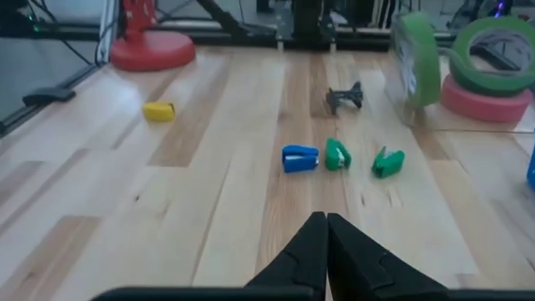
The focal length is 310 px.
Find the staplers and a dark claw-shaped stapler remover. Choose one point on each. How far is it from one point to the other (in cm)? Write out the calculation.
Staplers: at (336, 156), depth ≈ 32.6 cm
Dark claw-shaped stapler remover: at (344, 97), depth ≈ 44.0 cm
Gap in the image plane ≈ 9.4 cm
Depth gap = 44.0 - 32.6 = 11.4 cm
Distance = √(gap in the image plane² + depth gap²) = √(9.4² + 11.4²) = 14.8 cm
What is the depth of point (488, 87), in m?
0.416
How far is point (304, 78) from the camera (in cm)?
52.3
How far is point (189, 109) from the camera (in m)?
0.427
